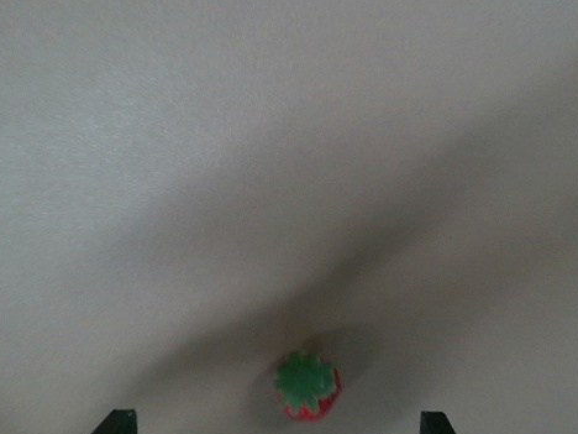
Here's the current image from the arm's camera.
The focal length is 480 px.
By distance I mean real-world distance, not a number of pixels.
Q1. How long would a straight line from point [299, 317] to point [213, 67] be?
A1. The direct distance between point [299, 317] and point [213, 67] works out to 12.3 centimetres.

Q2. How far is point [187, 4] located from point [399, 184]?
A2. As the crow flies, point [187, 4] to point [399, 184] is 12.7 centimetres.

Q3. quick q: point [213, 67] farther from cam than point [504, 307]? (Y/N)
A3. N

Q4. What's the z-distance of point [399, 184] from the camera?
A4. The camera sees point [399, 184] at a depth of 23.6 centimetres.

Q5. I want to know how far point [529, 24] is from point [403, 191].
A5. A string stretched from point [529, 24] to point [403, 191] would measure 10.7 centimetres.

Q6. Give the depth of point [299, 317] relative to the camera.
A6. The image puts point [299, 317] at a depth of 23.4 centimetres.

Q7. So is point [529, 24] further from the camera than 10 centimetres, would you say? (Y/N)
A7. Y

